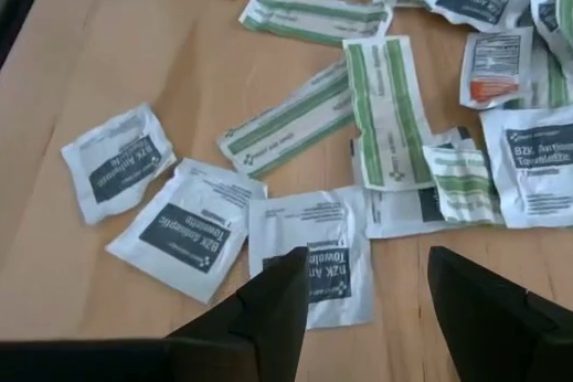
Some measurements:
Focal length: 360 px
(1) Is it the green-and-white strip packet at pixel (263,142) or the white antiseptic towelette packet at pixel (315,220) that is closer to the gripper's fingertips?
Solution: The white antiseptic towelette packet
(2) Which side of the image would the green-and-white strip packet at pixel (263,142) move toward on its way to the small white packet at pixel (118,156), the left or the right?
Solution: Left
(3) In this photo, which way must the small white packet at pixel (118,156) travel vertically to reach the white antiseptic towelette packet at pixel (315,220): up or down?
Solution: Down
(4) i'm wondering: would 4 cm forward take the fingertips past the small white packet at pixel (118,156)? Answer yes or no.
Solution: No
